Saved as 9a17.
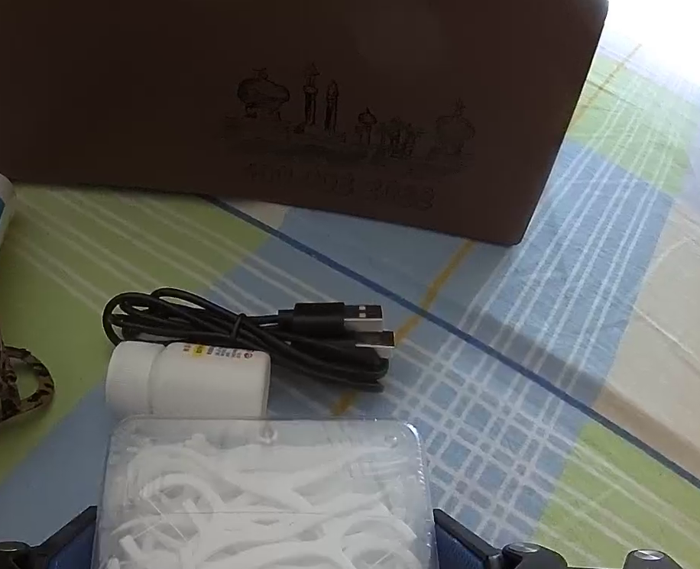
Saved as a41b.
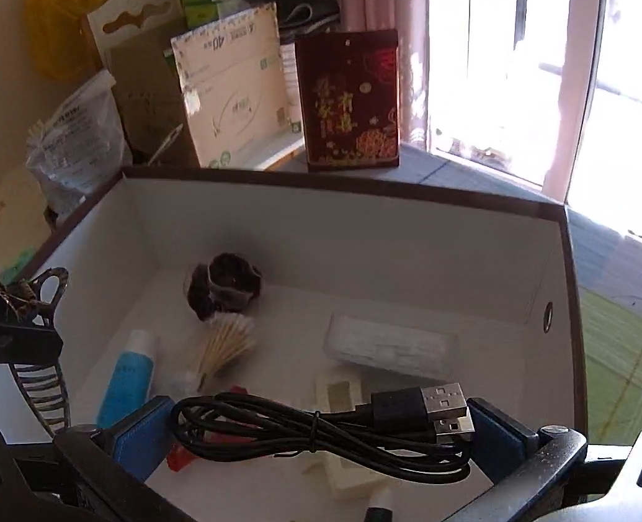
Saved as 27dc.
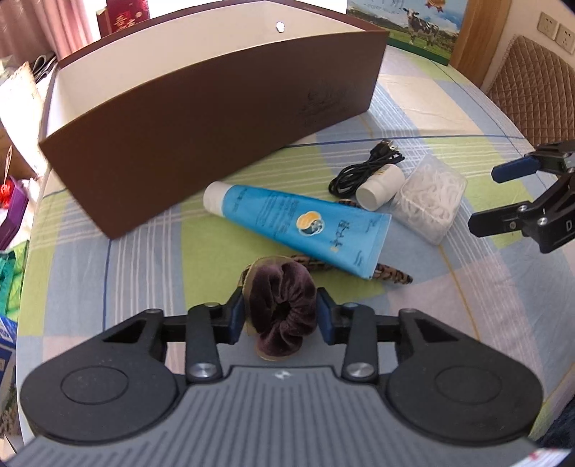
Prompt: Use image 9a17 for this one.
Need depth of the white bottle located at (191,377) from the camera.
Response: Roughly 6.3 inches.

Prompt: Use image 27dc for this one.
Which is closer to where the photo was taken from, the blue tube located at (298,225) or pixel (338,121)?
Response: The blue tube located at (298,225).

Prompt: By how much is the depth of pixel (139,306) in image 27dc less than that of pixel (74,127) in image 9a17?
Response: 1.6 inches.

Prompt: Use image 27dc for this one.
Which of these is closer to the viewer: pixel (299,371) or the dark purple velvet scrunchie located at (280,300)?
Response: Pixel (299,371).

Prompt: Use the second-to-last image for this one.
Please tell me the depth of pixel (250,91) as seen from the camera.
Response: Roughly 46.4 inches.

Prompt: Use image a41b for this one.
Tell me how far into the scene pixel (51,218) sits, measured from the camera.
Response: Roughly 38.4 inches.

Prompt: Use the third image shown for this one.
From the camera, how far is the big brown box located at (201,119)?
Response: Roughly 6.7 inches.

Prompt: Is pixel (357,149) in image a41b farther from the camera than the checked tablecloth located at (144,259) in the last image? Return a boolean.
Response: True

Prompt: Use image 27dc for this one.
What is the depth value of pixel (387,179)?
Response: Roughly 8.5 inches.

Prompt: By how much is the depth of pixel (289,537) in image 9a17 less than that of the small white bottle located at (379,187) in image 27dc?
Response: 4.0 inches.

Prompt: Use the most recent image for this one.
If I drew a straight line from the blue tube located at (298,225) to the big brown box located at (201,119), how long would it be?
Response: Roughly 4.0 inches.

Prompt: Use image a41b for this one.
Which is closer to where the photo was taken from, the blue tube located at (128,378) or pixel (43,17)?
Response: The blue tube located at (128,378).

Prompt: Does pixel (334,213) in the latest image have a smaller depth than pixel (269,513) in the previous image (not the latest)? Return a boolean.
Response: True

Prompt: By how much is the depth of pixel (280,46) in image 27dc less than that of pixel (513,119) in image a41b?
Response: 58.6 inches.

